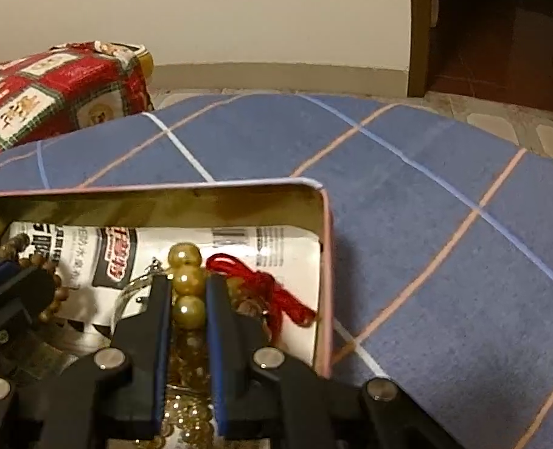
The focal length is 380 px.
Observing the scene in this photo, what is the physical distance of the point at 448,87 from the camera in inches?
50.16

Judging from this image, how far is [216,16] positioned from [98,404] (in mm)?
1348

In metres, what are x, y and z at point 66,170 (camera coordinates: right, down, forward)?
(-0.146, -0.037, 0.230)

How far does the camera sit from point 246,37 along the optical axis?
121.6cm

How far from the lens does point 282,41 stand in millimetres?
1205

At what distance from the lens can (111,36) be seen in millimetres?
1276

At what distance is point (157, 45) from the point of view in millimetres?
1293

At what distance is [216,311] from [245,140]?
0.147 meters

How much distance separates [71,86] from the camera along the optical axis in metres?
0.360

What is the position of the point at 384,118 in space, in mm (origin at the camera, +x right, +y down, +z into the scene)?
(71, -65, 225)

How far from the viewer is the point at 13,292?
11.1 centimetres

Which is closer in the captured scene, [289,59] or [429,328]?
[429,328]

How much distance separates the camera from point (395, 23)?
1068 millimetres

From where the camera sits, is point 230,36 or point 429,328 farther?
point 230,36

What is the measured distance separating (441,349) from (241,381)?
101mm

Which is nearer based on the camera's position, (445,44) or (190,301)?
(190,301)

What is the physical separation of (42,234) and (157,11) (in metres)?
1.291
